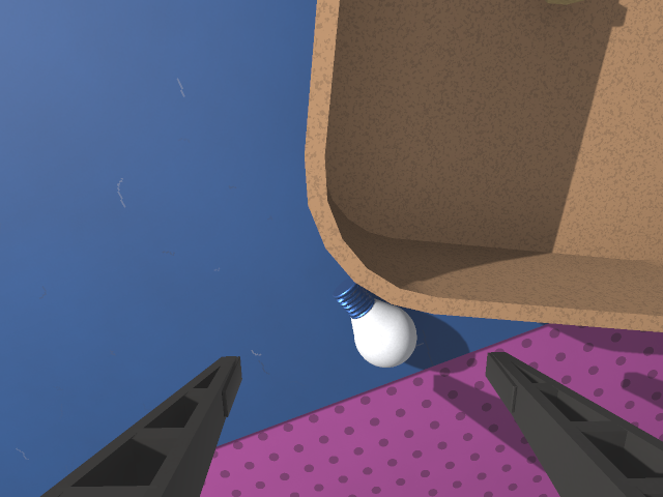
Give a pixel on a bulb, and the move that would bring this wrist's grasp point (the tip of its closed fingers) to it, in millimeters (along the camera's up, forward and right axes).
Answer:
(377, 326), offset (5, 38, 9)

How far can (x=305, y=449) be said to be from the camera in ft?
0.711

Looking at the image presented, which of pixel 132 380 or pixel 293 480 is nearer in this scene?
pixel 132 380

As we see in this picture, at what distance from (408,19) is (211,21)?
0.257ft

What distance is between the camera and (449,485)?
0.745 feet

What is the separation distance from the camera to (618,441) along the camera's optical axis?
88mm

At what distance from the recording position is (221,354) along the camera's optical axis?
0.642ft

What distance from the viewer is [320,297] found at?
7.44 inches

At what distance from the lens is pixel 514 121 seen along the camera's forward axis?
6.56 inches

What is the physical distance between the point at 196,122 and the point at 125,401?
0.478 feet

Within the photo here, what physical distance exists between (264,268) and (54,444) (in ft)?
0.497

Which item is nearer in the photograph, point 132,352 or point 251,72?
point 251,72

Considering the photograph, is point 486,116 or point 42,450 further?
point 42,450

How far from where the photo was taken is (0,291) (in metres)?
0.183

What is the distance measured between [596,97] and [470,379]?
0.479ft

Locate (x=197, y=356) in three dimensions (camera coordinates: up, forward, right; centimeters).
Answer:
(-5.4, 19.5, -6.7)

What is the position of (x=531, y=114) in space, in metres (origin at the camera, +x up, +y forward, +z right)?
(0.057, 0.166, 0.086)

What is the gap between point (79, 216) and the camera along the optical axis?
174 millimetres
